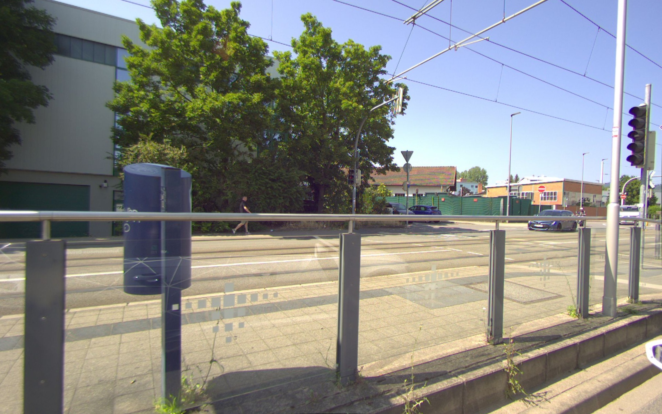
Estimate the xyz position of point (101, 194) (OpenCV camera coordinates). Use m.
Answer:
(-12.66, -0.78, 18.49)

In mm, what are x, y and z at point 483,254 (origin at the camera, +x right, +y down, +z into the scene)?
(1267, 368, 2867)

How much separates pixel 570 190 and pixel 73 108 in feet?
205

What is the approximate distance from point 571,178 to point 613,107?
59.7m

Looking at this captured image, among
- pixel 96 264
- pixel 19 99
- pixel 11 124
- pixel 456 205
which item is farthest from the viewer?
pixel 456 205

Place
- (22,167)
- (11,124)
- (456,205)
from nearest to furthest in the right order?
(11,124) < (22,167) < (456,205)

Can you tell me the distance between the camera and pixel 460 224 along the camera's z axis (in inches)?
949

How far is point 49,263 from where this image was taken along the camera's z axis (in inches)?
246

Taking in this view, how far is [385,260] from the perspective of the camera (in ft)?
25.6

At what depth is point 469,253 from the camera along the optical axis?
9243mm

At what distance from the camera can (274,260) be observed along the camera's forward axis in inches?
278

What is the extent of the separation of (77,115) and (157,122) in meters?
4.95

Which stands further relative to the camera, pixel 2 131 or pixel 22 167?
pixel 22 167

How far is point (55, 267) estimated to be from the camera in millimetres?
5786

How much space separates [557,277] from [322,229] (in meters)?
12.2

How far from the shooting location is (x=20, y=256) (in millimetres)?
7055

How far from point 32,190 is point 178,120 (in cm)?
906

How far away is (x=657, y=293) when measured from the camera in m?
4.93

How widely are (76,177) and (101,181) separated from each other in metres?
1.13

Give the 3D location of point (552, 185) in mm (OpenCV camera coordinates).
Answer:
(33441, -3537, 51795)

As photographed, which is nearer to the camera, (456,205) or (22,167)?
(22,167)

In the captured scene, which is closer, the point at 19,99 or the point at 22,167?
the point at 19,99

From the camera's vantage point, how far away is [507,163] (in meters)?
29.9
